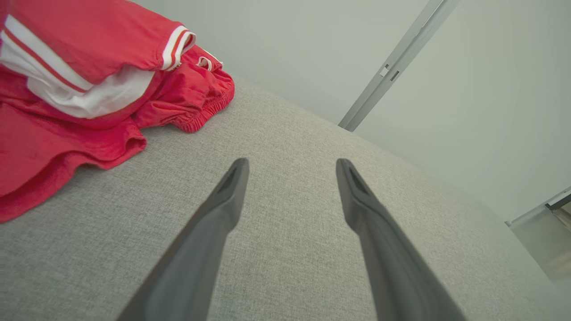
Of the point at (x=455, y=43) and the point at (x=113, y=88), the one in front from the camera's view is the point at (x=113, y=88).
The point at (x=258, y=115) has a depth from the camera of 0.321 meters.
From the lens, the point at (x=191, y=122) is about 0.229 meters away.
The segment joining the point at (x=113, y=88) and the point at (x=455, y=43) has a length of 0.723 meters.
